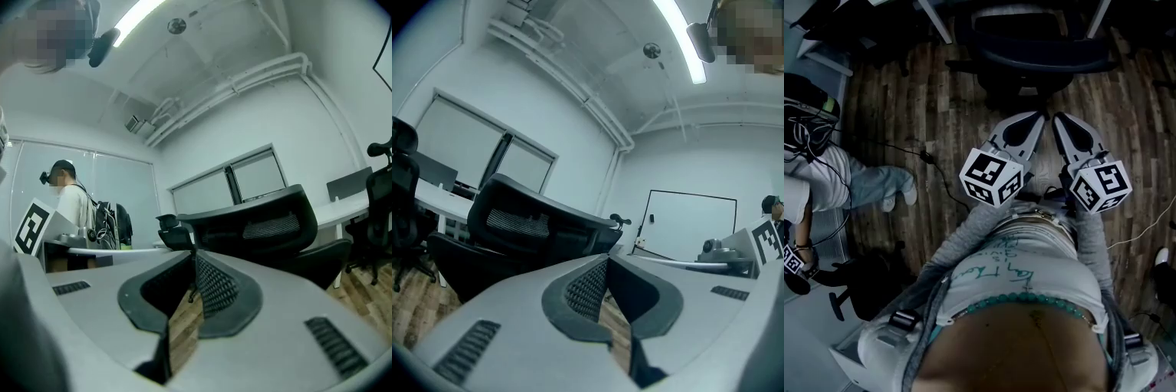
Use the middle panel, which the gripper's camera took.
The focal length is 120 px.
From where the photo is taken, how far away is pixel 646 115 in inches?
80.88

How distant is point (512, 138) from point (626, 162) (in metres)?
2.20

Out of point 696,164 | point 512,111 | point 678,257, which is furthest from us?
point 696,164

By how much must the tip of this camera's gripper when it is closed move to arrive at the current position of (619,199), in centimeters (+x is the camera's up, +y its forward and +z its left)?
(-1.4, 214.3, -60.4)

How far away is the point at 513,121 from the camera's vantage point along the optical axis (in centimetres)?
127.1

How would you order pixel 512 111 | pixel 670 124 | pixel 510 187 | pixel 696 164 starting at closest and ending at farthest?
pixel 510 187, pixel 512 111, pixel 696 164, pixel 670 124

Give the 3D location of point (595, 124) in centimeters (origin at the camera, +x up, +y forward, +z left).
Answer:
(139.5, 208.8, -12.4)

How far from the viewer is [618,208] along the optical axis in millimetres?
2191

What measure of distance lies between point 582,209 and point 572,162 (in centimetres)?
84.4

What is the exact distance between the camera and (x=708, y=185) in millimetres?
1204

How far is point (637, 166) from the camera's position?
7.348ft

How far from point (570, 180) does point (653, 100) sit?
7.316ft

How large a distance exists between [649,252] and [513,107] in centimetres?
260.5

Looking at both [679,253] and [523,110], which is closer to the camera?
[679,253]

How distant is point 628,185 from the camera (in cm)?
223.5

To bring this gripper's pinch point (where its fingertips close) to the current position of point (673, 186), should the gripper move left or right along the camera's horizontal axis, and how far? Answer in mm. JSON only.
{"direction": "right", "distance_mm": 1385}

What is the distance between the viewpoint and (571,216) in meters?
0.17

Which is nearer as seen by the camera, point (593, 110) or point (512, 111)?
point (512, 111)

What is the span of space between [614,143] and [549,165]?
1533 millimetres

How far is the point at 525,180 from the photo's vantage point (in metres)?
1.63

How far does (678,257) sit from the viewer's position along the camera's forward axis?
3.356ft

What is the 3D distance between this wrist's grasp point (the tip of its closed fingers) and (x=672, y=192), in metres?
1.66

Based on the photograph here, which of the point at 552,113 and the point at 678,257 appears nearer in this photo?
the point at 678,257

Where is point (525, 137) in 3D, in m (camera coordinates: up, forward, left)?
(0.794, 1.442, 0.882)

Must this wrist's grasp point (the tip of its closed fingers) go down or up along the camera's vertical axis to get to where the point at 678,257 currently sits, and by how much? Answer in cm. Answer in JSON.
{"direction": "down", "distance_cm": 67.8}

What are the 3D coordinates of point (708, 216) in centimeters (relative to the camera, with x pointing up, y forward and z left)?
(-24.0, 92.5, -140.3)

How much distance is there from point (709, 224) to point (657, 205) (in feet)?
2.38
